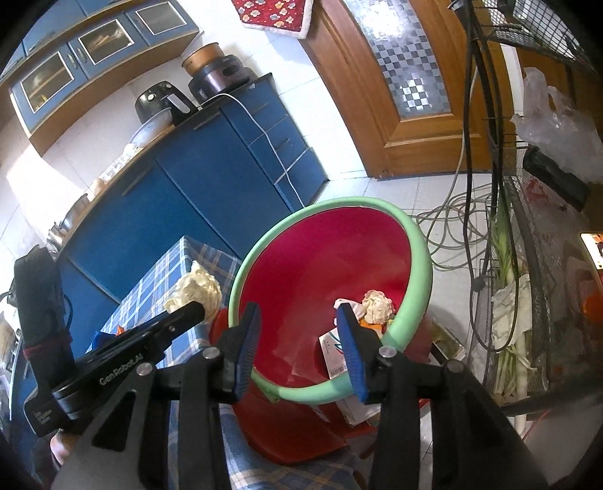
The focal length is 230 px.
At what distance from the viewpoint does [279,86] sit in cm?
103.4

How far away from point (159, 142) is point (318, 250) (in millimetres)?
741

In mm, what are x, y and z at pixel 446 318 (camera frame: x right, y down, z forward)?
(456, 214, 587)

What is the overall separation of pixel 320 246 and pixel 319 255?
0.057 feet

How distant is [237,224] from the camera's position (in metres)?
0.99

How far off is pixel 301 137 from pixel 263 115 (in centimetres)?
29.7

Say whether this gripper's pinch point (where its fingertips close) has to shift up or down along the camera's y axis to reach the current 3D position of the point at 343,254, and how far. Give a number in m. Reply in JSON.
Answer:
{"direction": "up", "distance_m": 0.029}

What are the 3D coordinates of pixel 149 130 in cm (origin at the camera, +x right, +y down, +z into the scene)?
(-55.6, -44.0, 64.4)

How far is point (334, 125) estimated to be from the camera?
1.11m

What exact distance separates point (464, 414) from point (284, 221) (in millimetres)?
311

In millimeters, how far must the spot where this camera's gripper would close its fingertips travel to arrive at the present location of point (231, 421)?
121

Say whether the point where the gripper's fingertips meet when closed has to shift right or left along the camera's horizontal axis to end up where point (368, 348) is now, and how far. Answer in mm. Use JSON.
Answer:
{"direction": "right", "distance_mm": 26}

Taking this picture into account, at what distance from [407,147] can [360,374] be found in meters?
1.14

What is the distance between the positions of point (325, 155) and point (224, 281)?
1.07m

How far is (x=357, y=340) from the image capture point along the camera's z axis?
0.287ft

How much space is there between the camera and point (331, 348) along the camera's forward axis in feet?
1.22

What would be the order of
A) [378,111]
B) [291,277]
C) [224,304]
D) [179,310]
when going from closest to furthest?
[179,310], [291,277], [224,304], [378,111]

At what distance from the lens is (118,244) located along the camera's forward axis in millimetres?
610

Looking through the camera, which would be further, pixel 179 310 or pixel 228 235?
pixel 228 235

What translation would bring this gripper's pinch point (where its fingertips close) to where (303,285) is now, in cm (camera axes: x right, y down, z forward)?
(0.6, 2.5, 25.7)

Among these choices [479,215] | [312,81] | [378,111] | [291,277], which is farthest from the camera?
[312,81]

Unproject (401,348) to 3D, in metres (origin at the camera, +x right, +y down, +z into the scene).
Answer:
(0.071, 0.068, 0.139)

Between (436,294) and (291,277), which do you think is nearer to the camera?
(291,277)

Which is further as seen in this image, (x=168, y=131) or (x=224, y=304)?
(x=168, y=131)

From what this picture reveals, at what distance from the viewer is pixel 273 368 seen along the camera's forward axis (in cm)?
26.2

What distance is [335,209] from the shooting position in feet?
1.00

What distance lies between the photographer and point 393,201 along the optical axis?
1047 millimetres
